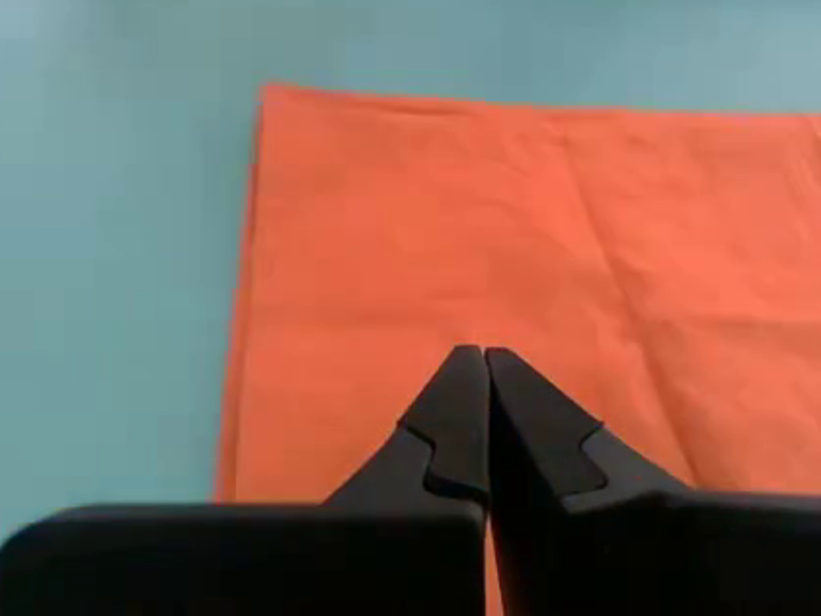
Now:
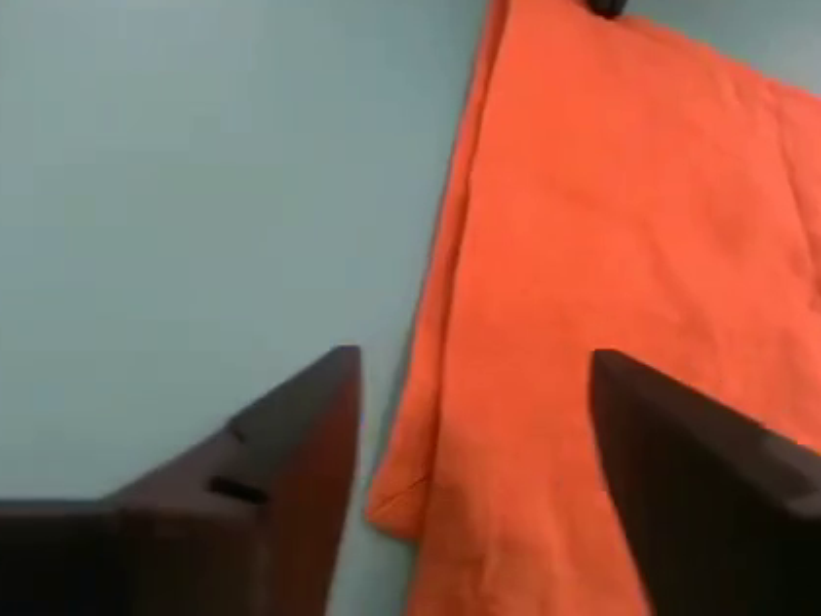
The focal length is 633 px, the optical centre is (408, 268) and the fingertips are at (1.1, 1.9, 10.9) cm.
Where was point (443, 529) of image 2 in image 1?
out of view
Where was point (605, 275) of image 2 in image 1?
[396, 384]
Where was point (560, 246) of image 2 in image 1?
[346, 372]
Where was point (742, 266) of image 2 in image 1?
[545, 322]
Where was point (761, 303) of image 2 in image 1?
[571, 354]
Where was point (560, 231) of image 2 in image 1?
[344, 356]
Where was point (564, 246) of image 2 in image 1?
[350, 371]
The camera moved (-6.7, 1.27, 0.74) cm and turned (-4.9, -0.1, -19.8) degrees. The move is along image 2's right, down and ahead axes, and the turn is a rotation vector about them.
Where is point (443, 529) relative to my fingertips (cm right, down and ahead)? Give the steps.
Match in image 1: out of view, so can't triangulate
Depth by eye ≈ 13.0 cm
Right of the camera = (x - centre x) · depth / focal length = (443 - 408) · 13.0 / 633 = 0.7 cm
Down from the camera = (y - centre y) · depth / focal length = (529 - 268) · 13.0 / 633 = 5.4 cm
Offset = (right, down, depth) - fingertips = (0.7, 5.4, 13.0) - (1.1, 1.9, 10.9) = (-0.4, 3.5, 2.1) cm
Between the fingers? no
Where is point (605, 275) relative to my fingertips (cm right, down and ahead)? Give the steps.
Match in image 1: (396, 384)
Lens distortion: small
With the camera's turn undone = (396, 384) rotated by (4.9, 0.1, 19.8) degrees = (368, 319)
Parallax in x = 368 - 605 = -237 px
Pixels from centre = 368 - 408 = -40 px
Depth = (focal length · move right - pixels from centre · move ahead) / parallax = (633 · (-6.7) - (-40) · 0.74) / (-237) = (-4241.1 - (-29.6)) / (-237) = -4211.5 / (-237) = 17.8 cm
Right of the camera = (x - centre x) · depth / focal length = (605 - 408) · 17.8 / 633 = 5.5 cm
Down from the camera = (y - centre y) · depth / focal length = (275 - 268) · 17.8 / 633 = 0.2 cm
Offset = (right, down, depth) - fingertips = (5.5, 0.2, 17.8) - (1.1, 1.9, 10.9) = (4.4, -1.7, 6.9) cm
Between the fingers? no
